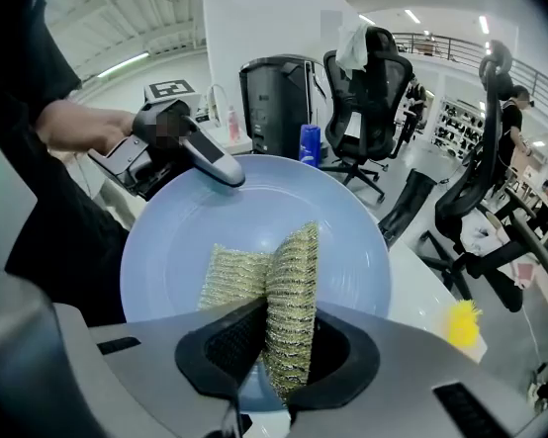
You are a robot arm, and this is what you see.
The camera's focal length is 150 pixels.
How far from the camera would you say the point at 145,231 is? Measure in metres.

It's 0.13 m away.

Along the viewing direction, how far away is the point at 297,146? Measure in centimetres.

Depth: 131 cm.

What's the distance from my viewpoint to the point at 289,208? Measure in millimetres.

184 mm from the camera.

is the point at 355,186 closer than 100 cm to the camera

No

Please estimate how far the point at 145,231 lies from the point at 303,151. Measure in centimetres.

About 36 cm.

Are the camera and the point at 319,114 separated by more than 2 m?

No

